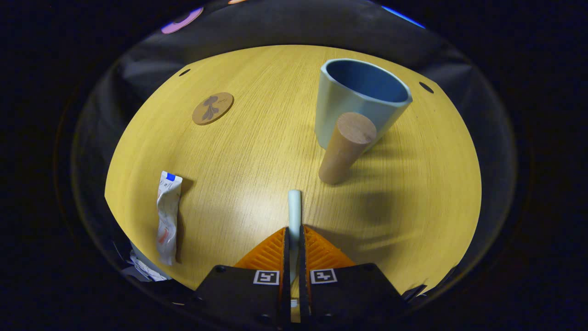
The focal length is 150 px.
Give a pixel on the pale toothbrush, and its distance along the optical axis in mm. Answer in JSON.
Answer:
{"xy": [294, 207], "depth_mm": 144}

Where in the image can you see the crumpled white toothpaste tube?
(167, 216)

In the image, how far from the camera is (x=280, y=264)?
0.080 m

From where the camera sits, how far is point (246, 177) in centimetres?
16.5

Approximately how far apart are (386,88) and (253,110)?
0.182 meters

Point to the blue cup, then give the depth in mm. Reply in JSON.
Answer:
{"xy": [337, 110], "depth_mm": 100}

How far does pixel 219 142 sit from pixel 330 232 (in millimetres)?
190

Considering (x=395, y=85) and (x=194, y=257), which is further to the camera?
(x=194, y=257)

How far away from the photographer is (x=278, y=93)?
0.212 meters

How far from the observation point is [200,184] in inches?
6.50

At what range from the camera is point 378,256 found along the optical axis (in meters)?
0.125

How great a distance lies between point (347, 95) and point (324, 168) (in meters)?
0.070

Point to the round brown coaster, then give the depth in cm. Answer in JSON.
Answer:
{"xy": [212, 107], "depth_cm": 20.7}

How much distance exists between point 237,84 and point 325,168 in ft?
0.856

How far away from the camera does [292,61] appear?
0.256 metres

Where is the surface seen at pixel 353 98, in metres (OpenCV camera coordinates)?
(0.037, -0.051, 0.079)

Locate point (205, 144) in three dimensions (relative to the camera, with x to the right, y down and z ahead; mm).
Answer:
(-131, -41, 185)

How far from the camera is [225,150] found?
0.179 meters

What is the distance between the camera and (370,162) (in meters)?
0.164

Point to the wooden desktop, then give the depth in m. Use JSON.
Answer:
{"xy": [239, 151], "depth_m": 0.177}

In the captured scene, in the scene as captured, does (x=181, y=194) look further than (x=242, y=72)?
No

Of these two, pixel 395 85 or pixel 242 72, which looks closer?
pixel 395 85
